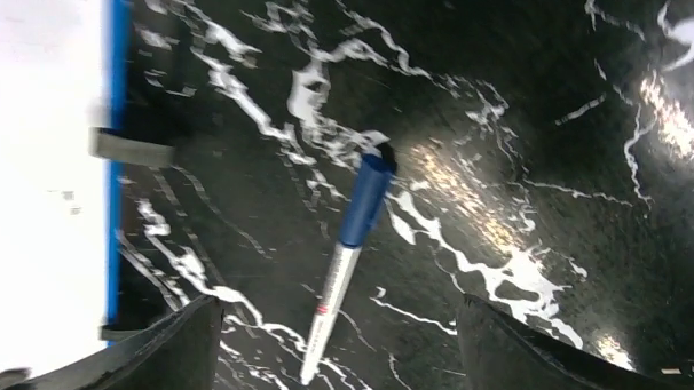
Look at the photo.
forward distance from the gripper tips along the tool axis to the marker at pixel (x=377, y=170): 54 mm
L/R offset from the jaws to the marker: 15 mm right
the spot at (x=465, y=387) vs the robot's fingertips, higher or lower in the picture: lower
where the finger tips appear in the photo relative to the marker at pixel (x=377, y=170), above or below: below
